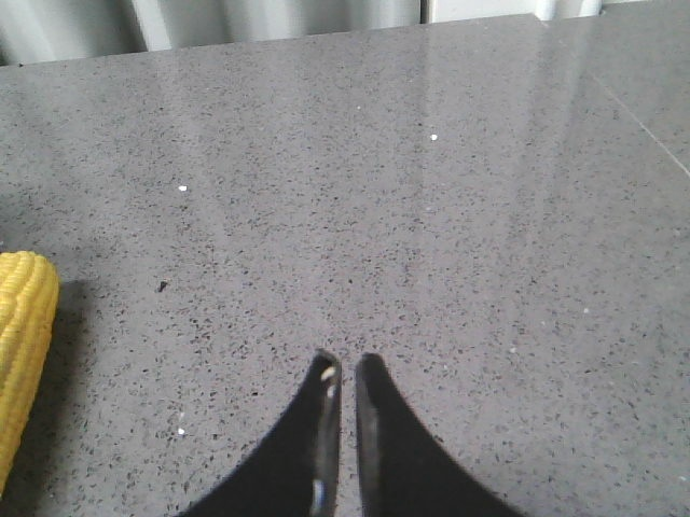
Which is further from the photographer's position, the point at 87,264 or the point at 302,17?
the point at 302,17

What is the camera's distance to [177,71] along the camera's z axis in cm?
51.4

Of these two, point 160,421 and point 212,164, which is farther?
point 212,164

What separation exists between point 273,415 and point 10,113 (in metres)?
0.40

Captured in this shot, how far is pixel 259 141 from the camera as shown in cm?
41.7

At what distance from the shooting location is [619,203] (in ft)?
1.13

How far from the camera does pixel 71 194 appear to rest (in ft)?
1.24

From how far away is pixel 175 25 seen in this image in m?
0.57

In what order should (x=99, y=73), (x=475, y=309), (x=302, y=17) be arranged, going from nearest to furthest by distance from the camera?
(x=475, y=309) < (x=99, y=73) < (x=302, y=17)

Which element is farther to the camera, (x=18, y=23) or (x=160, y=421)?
(x=18, y=23)

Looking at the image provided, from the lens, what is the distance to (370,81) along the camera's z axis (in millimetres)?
484

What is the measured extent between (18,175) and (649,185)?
448 millimetres

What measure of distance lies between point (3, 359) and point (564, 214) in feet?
1.03

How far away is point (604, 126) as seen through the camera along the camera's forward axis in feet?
1.34

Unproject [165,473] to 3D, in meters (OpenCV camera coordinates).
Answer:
(-0.079, 0.097, 0.228)

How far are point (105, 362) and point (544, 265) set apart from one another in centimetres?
24.5

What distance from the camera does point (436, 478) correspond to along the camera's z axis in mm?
68

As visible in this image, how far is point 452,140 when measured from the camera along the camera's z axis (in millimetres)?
406

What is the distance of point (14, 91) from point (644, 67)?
1.896 ft

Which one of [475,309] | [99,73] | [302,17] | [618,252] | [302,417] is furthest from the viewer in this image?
[302,17]

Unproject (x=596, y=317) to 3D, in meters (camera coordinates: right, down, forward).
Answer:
(0.129, 0.037, 0.278)

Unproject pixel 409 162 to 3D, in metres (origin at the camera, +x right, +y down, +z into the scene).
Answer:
(0.044, -0.063, 0.388)

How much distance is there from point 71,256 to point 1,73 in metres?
0.31
